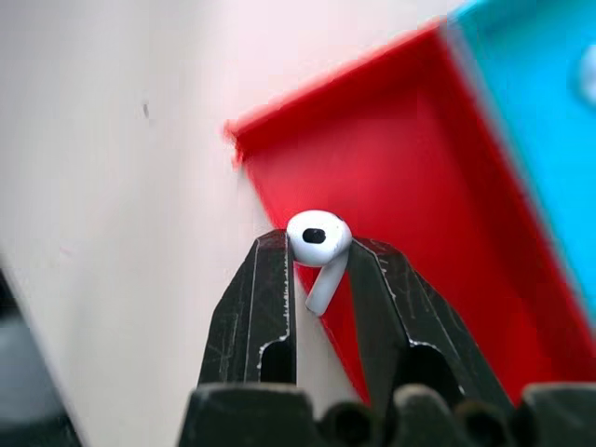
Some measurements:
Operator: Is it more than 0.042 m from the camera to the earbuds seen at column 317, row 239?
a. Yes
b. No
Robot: a
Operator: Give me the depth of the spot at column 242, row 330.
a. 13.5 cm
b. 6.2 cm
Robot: b
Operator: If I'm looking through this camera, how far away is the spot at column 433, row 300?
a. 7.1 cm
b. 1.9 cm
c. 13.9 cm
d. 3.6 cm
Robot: a
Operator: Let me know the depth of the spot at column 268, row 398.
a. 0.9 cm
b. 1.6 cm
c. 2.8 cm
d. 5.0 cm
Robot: d
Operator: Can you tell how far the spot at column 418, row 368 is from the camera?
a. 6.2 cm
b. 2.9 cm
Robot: a
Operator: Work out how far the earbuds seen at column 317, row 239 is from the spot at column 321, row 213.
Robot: 0.8 cm
